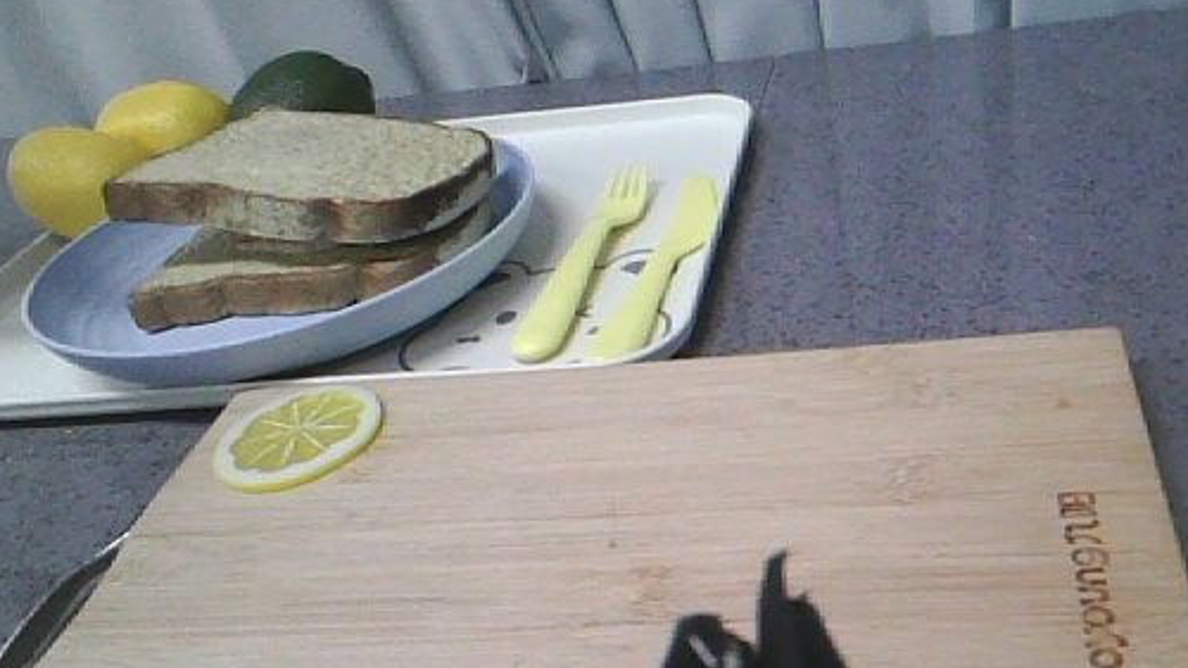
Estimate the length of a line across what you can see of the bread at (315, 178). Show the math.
True size ≈ 15.0 cm
Opposite edges: (132, 169), (486, 188)
Apparent size = √((486 − 132)² + (188 − 169)²) = 355 px
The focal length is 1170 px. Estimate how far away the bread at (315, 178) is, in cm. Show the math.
Depth = focal length × true size ÷ apparent size = 1170 × 15.0 ÷ 355 = 49.4 cm
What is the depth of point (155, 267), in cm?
56.4
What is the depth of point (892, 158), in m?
0.579
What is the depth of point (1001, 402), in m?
0.373
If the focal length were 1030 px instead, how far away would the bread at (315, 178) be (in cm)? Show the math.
Depth = focal length × true size ÷ apparent size = 1030 × 15.0 ÷ 355 = 43.5 cm
